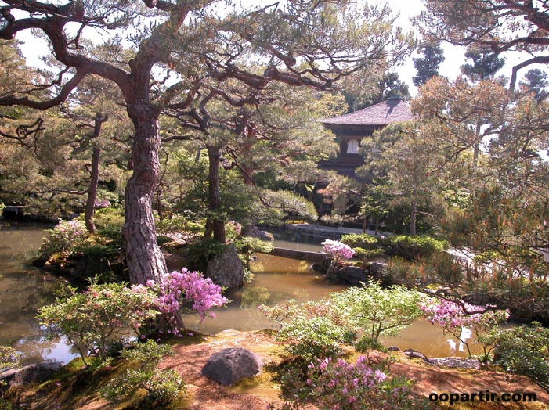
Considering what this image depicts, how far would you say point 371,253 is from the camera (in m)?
10.8

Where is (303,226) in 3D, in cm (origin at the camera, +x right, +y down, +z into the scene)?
(125, 93, 1775)

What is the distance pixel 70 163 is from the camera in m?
11.1

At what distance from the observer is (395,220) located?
13680 millimetres

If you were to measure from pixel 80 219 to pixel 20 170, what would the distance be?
1.90m

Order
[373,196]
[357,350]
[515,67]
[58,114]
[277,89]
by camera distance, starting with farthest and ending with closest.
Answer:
[373,196]
[58,114]
[277,89]
[515,67]
[357,350]

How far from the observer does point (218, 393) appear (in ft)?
9.61

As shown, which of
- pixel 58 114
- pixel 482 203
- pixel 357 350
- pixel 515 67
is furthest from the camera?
pixel 58 114

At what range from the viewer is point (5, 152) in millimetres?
8992

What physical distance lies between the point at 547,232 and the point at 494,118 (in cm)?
228

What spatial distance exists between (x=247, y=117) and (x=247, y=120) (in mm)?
101

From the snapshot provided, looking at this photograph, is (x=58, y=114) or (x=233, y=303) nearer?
(x=233, y=303)

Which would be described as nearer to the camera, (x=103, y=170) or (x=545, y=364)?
(x=545, y=364)

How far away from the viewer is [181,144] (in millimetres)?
9242

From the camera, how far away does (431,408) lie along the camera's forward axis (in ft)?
6.74

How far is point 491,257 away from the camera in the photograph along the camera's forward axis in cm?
274

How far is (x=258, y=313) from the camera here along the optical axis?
6918 mm

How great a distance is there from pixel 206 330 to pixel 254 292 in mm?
2335

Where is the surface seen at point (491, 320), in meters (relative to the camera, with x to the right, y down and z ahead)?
(2.25, 1.20, 4.26)

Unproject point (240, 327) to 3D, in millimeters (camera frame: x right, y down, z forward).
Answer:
(-508, 1848, 6188)

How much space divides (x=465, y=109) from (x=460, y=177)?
34.4 inches

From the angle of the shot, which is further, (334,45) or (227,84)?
(227,84)

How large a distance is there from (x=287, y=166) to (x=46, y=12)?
23.3 feet
